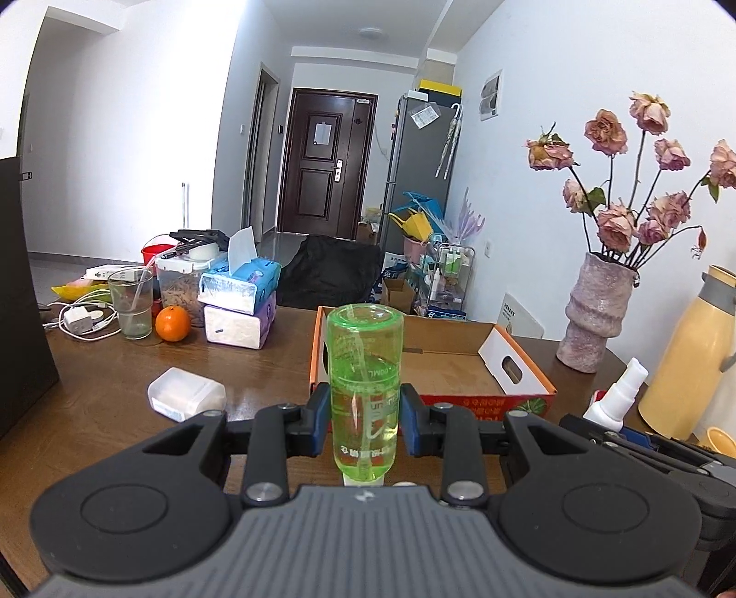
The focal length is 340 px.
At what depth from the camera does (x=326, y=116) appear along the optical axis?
165.29 inches

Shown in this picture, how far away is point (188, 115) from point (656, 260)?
3.062m

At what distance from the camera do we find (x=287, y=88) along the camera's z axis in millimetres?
3847

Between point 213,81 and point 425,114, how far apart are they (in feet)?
6.059

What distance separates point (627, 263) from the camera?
20.68 inches

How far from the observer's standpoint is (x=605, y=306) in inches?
21.95

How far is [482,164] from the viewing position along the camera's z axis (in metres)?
2.132

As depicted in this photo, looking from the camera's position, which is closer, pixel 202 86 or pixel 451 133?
pixel 202 86

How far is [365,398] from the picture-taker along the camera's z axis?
128 mm

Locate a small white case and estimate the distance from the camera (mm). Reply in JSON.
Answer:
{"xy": [186, 400], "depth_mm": 353}

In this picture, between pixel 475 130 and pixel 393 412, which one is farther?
pixel 475 130

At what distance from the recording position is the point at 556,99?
116.2 cm

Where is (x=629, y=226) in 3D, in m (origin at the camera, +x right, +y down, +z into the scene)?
(0.396, -0.122, 0.396)

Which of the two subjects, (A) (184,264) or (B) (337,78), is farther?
(B) (337,78)

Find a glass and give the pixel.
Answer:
(131, 303)

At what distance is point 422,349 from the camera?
0.626m

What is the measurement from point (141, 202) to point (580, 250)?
3178 mm

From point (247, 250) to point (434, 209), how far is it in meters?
2.301

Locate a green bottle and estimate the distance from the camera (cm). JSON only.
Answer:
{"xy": [365, 382], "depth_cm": 12.6}

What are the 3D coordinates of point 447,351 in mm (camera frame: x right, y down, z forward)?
(153, 84, 632)
